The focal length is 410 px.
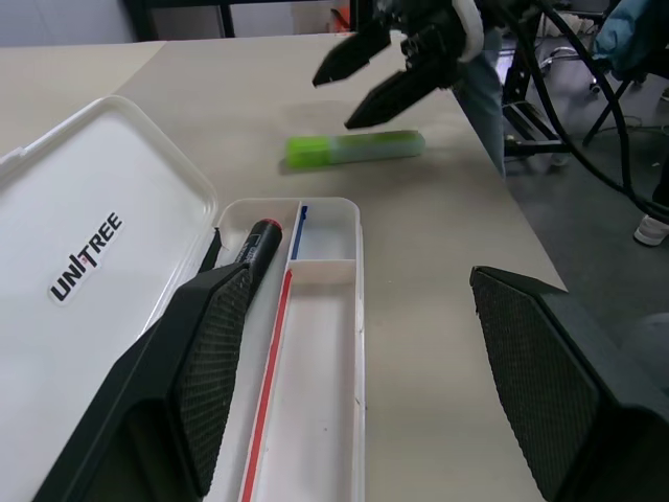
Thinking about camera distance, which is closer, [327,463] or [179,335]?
[179,335]

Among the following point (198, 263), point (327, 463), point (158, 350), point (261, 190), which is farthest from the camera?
point (261, 190)

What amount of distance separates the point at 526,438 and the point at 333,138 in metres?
0.290

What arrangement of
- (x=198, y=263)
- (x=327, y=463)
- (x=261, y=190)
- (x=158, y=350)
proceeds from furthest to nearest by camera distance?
(x=261, y=190)
(x=198, y=263)
(x=327, y=463)
(x=158, y=350)

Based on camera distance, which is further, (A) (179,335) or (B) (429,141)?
(B) (429,141)

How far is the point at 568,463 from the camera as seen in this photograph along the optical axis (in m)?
0.063

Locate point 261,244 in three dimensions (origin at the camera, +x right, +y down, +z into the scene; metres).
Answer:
(-0.042, -0.005, 0.241)

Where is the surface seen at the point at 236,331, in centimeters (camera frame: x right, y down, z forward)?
(-2.1, 1.7, 8.9)

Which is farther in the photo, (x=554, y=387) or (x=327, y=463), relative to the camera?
(x=327, y=463)

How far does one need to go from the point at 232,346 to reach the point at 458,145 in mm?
318

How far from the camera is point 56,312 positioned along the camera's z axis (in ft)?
0.507

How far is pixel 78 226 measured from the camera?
17.3 centimetres

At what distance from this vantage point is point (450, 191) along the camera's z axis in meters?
0.298

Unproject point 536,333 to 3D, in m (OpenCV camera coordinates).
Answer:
(0.035, 0.014, 0.072)

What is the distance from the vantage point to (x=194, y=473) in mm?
64

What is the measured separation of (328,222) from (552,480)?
0.207 m

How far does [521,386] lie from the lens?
0.255 ft

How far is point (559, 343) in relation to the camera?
0.212 ft

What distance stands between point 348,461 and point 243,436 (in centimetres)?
4.4

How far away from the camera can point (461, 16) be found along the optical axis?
0.842 feet

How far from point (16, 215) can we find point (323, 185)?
197mm

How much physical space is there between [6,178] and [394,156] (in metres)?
0.260

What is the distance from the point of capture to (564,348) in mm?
64
